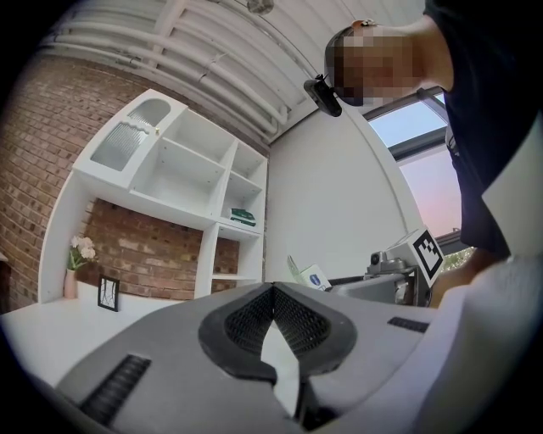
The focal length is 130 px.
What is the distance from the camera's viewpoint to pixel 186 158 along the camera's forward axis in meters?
0.61

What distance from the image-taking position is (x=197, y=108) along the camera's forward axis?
1.00 meters

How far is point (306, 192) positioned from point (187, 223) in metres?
0.89

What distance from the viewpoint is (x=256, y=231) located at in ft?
2.47

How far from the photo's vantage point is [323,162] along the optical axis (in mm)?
1011

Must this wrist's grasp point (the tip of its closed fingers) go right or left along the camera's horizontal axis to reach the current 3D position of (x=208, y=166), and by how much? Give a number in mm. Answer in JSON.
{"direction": "left", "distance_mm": 387}

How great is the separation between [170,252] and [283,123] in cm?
158.9

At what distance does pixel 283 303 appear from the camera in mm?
88

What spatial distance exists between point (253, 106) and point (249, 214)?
1.28 m

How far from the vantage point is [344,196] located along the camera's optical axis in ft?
2.64

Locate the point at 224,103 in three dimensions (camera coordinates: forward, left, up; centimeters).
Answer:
(105.5, 51.6, 119.9)

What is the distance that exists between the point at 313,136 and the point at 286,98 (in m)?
0.72

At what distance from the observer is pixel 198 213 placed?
53.3 centimetres

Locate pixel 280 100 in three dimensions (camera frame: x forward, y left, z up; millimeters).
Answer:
(1328, -96, 1508)

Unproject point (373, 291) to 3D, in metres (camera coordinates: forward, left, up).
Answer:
(0.096, -0.099, -0.074)

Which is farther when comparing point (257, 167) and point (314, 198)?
point (257, 167)

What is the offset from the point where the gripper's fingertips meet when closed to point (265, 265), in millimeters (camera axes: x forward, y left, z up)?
(1009, 71, -399)

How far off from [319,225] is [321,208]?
0.13 m

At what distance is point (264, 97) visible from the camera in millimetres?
1280

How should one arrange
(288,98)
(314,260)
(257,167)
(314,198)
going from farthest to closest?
(288,98) > (257,167) > (314,198) > (314,260)

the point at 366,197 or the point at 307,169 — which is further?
the point at 307,169

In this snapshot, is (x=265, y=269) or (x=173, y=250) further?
(x=265, y=269)

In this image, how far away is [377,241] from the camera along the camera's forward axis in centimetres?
58.9

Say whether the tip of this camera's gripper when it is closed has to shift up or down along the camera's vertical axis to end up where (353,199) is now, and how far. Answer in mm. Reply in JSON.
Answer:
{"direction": "up", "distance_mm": 162}

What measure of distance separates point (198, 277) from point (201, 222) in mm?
301

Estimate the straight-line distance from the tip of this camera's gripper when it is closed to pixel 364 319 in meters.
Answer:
0.08

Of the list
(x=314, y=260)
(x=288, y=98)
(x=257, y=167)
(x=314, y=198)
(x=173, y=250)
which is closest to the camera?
(x=173, y=250)
